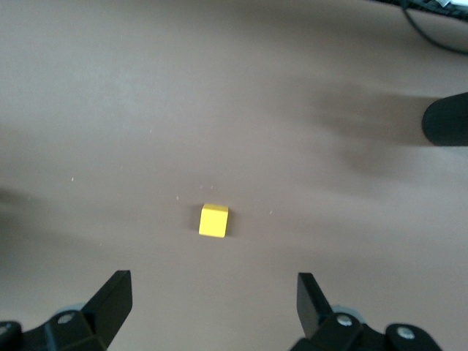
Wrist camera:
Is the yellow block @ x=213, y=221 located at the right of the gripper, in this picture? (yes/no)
No.

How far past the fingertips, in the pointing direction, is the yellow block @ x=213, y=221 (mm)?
368

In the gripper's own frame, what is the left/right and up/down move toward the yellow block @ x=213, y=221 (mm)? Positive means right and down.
[-27, 68]

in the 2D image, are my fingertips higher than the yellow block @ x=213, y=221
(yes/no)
No.

